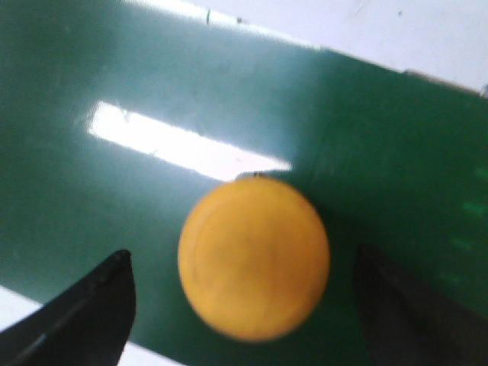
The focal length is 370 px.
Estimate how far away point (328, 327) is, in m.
0.159
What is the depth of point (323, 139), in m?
0.163
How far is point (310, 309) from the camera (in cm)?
11.5
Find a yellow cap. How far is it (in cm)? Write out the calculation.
Pixel: (254, 256)
Endpoints: (226, 183), (282, 335)
Apparent size = √((282 - 226)² + (335 - 183)²) = 162 px
Real size ≈ 5.0 cm
Depth = focal length · real size / apparent size = 370 · 5.0 / 162 = 11.4 cm
